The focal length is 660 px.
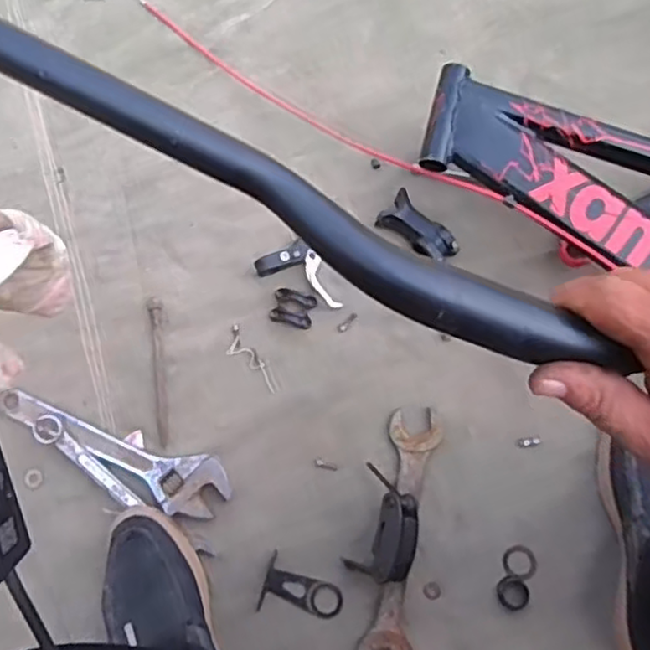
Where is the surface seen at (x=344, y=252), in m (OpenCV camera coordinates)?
(0.008, -0.034, 0.304)

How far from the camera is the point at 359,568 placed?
0.75m

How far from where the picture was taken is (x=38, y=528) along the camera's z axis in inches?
29.68

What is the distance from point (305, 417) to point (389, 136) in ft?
1.17

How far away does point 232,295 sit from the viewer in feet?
2.60

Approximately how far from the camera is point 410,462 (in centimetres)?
76.6

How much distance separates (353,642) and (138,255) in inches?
19.32

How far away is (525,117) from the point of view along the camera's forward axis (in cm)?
70.6

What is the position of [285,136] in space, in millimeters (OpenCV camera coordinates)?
(-53, -247, 843)

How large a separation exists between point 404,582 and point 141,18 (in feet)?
2.53

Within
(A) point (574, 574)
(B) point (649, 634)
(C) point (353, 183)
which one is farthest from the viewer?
(C) point (353, 183)

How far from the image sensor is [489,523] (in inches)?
30.02

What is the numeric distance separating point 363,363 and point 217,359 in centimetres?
17.0

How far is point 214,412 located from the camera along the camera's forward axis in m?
0.76

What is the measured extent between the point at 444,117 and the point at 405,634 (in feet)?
1.80

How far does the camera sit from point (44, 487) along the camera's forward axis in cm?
76.3

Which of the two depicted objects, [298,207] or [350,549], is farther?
[350,549]

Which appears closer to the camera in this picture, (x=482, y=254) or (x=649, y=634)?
(x=649, y=634)

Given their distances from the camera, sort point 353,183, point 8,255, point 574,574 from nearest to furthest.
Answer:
1. point 8,255
2. point 574,574
3. point 353,183

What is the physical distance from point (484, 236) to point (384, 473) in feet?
0.99

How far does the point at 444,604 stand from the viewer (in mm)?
755

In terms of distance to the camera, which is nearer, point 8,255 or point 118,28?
point 8,255

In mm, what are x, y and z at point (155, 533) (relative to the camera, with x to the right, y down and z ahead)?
(-181, 218, 718)
